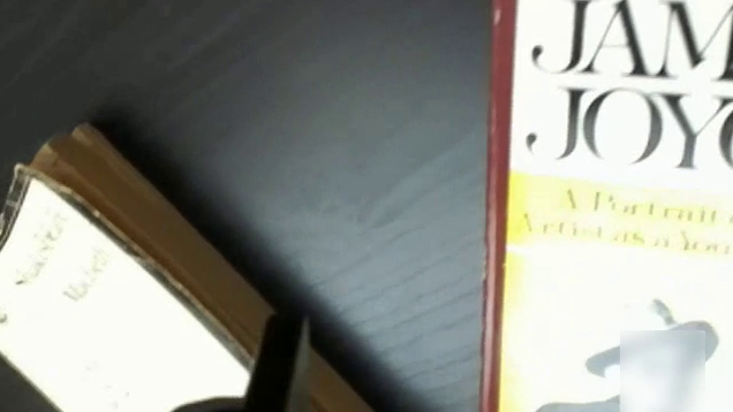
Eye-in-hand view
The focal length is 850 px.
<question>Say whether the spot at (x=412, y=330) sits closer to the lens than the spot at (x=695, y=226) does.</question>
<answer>No.</answer>
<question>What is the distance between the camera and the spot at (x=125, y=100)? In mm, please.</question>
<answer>295 mm.</answer>
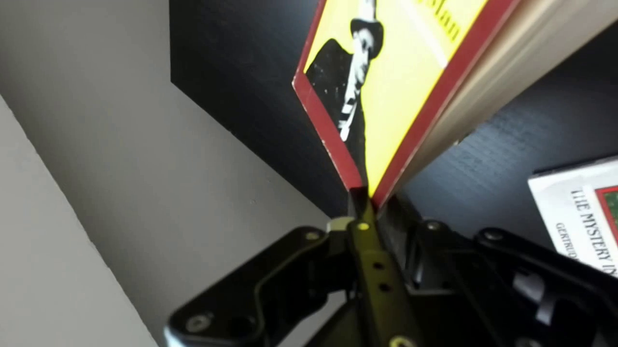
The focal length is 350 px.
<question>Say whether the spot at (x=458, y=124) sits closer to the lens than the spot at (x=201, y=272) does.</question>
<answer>Yes.</answer>
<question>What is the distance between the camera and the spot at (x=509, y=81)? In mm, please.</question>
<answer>107 mm.</answer>
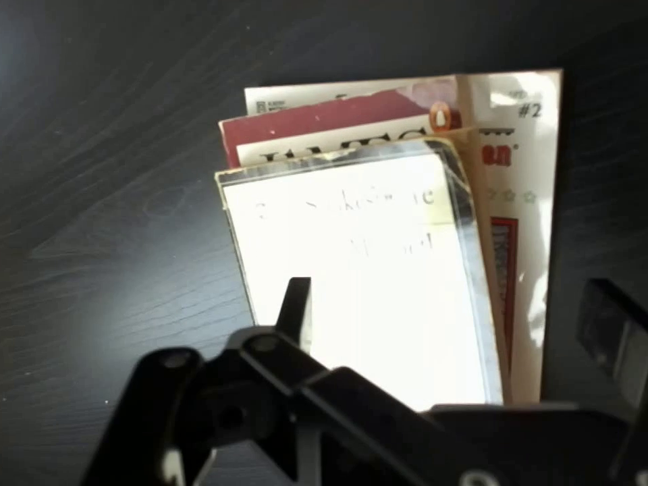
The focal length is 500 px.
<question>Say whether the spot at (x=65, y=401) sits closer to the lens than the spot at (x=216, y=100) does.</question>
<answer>No.</answer>
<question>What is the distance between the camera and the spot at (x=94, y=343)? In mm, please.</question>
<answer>336 mm.</answer>
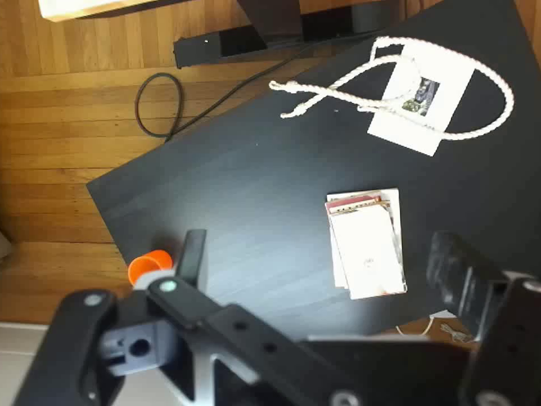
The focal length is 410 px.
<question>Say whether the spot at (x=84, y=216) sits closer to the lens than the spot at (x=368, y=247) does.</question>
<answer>No.</answer>
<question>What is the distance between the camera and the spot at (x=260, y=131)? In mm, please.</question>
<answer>835 mm.</answer>
